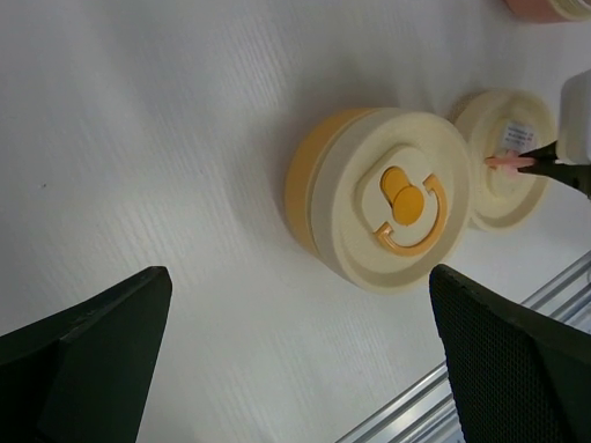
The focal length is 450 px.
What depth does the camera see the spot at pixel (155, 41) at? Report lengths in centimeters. 24.7 centimeters.
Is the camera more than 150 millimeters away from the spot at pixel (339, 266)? Yes.
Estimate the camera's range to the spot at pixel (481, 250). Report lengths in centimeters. 42.0 centimeters.
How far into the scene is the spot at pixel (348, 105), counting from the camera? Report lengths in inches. 12.4 inches.
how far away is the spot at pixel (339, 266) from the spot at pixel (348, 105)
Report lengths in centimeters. 11.8 centimeters.
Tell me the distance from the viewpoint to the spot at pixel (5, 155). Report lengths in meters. 0.228 meters.
